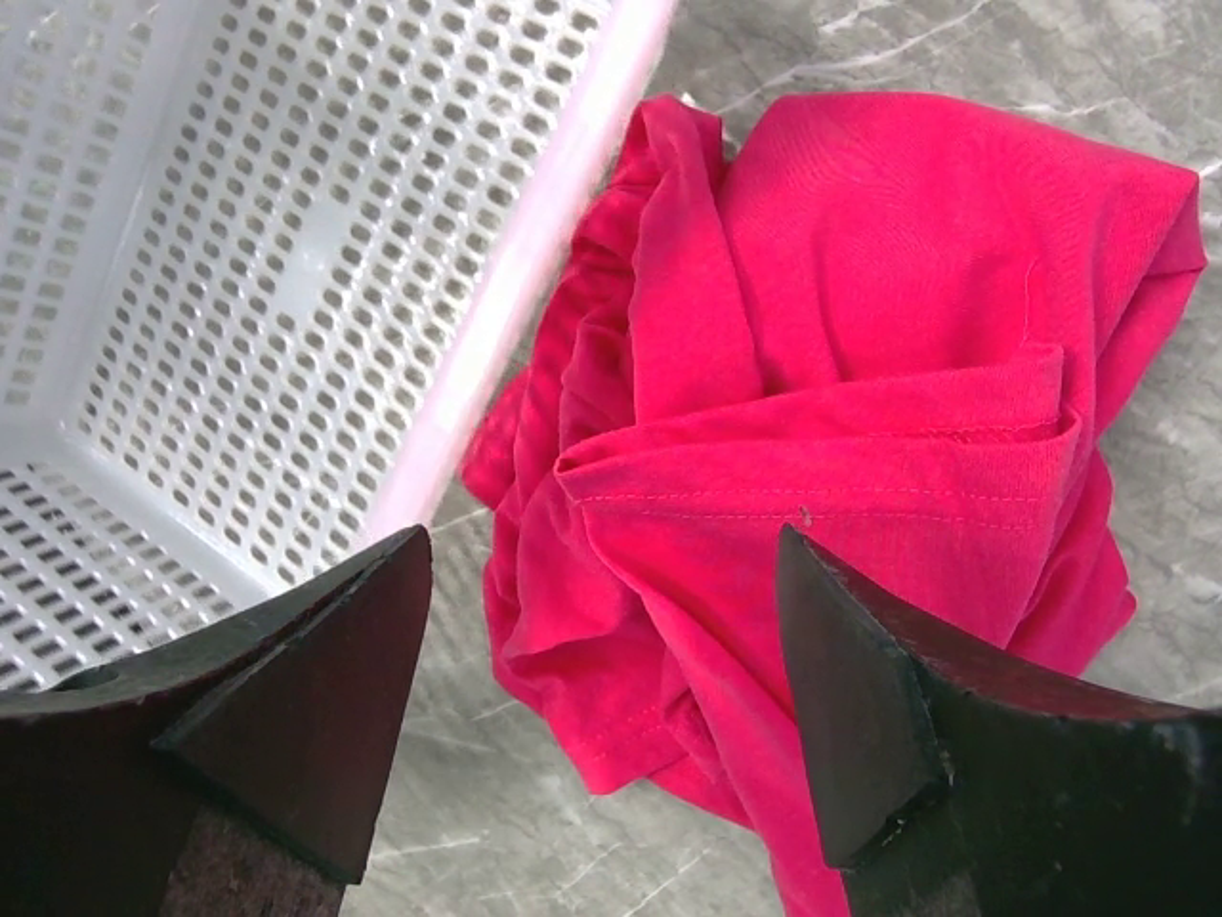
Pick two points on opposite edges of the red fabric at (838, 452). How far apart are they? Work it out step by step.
Real size ≈ 23.8 cm
Endpoints: (672, 792), (1005, 114)
Size in pixels = √((1005 - 672)² + (792 - 114)²) = 755 px
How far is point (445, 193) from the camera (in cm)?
29.0
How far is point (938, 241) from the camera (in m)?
0.189
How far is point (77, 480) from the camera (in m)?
0.346
